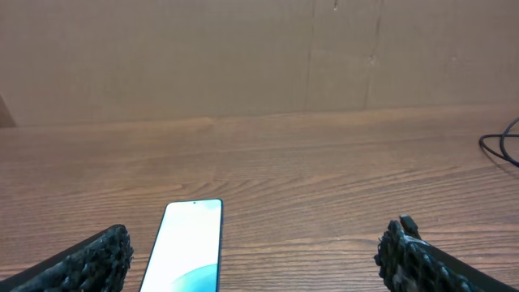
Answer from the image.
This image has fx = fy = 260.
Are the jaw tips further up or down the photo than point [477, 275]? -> Up
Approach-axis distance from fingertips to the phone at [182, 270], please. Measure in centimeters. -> Approx. 11.5 cm
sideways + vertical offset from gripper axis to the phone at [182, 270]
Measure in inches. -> Left by 3.1 in; down by 6.3 in
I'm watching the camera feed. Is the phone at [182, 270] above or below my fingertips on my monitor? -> Below
